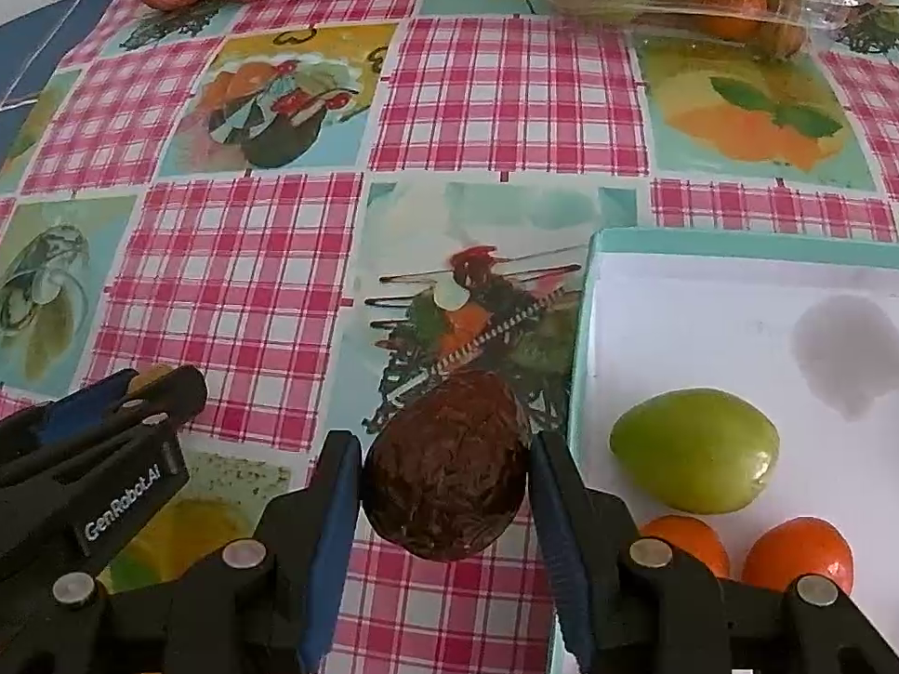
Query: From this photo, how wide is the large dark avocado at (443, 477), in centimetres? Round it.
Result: 4 centimetres
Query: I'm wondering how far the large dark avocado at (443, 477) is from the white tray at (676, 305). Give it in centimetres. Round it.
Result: 13 centimetres
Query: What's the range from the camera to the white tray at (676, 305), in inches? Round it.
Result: 8 inches
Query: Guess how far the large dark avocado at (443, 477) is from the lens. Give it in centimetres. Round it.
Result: 11 centimetres
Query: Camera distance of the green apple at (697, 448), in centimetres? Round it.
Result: 15 centimetres
